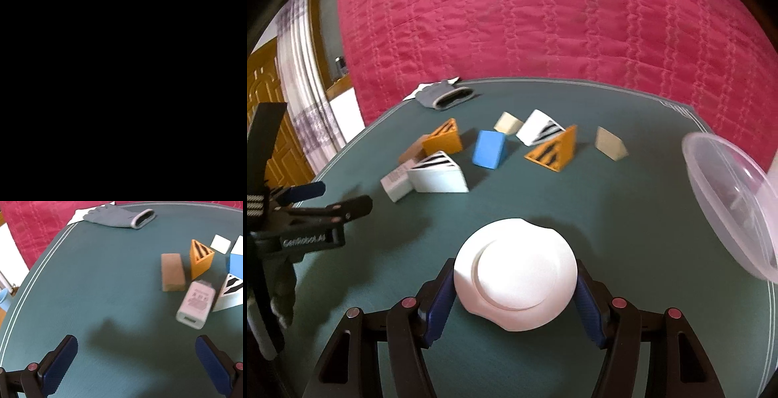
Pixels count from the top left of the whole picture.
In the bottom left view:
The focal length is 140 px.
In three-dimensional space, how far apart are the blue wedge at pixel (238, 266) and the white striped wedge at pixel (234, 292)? Approximately 6.8 centimeters.
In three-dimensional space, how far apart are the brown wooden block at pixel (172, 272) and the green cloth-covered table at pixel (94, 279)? Approximately 10.9 centimeters.
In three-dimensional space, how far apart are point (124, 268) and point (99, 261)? Approximately 5.1 centimeters.
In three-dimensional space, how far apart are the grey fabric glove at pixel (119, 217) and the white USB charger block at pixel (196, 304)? Approximately 26.8 centimeters.
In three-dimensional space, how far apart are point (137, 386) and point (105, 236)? Approximately 27.5 centimeters.
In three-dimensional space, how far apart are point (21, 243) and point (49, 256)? Approximately 49.1 centimeters.
